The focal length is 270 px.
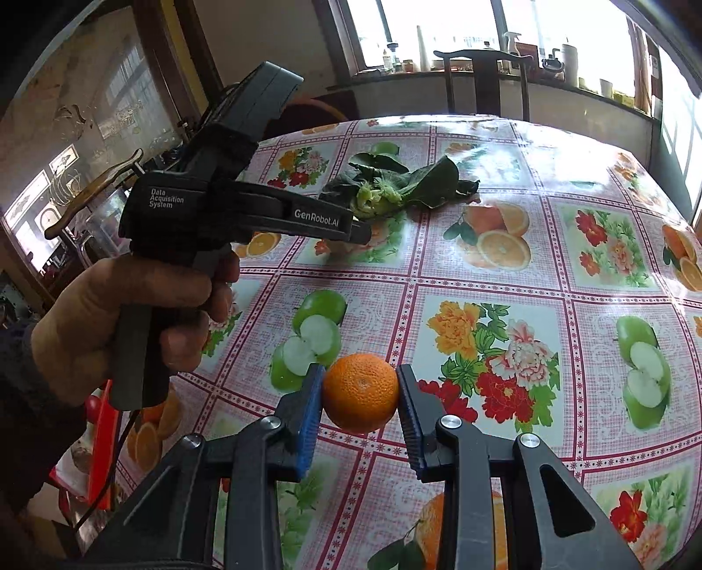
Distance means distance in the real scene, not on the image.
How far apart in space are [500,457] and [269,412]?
0.466 ft

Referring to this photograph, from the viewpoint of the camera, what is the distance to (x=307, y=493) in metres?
0.122

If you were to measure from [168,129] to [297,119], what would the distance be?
2.751 feet

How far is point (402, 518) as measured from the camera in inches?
4.10

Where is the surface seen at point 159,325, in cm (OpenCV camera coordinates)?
(-10.5, 1.3, 11.5)

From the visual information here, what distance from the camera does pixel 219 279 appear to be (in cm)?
14.0

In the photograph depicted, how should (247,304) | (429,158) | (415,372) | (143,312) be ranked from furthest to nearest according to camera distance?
(429,158), (247,304), (415,372), (143,312)

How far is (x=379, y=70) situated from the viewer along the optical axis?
1058mm

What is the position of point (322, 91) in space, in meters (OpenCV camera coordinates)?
(-0.212, -1.246, 1.237)

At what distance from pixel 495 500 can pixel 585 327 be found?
132mm

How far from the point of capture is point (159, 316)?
11.4 centimetres

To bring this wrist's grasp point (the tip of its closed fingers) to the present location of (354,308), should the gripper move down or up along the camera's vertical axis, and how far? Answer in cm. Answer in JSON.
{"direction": "up", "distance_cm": 3.1}

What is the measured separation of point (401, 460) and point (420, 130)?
387 millimetres

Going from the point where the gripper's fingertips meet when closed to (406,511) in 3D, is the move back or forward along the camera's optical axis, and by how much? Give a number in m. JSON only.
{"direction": "back", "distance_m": 0.023}

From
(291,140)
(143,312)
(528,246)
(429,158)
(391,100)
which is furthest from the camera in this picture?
(391,100)

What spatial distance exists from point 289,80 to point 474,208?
7.83 inches

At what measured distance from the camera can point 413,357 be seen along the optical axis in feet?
0.543

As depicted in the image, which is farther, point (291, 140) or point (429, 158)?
point (291, 140)

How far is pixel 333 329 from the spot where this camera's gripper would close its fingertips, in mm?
69

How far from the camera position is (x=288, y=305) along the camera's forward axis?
21.9 centimetres

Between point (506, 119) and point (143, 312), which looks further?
point (506, 119)

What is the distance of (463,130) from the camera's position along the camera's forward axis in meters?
0.304

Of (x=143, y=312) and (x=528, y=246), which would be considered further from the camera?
(x=528, y=246)

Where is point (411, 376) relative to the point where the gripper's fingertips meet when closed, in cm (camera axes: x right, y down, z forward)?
(2.1, -0.5, -2.1)

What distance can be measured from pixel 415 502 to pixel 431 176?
0.269 meters

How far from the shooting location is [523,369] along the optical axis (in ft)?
0.460

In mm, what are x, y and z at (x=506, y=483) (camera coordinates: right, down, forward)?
(47, 58, 62)
